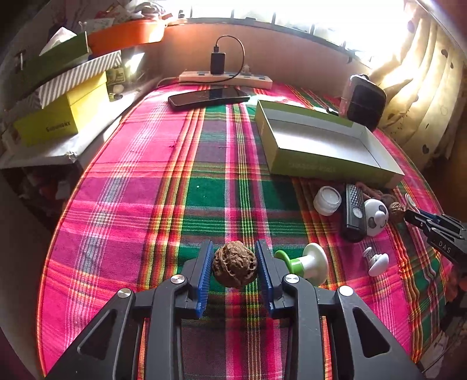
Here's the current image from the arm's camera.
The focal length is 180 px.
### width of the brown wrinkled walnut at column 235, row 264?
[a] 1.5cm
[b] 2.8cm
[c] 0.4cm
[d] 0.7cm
[b]

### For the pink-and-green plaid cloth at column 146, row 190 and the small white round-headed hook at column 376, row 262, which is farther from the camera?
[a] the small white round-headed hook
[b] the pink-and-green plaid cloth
[b]

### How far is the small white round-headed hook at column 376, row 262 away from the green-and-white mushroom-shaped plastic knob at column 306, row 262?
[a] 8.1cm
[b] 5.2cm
[a]

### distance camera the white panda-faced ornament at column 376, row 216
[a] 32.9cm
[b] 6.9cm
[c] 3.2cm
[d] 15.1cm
[d]

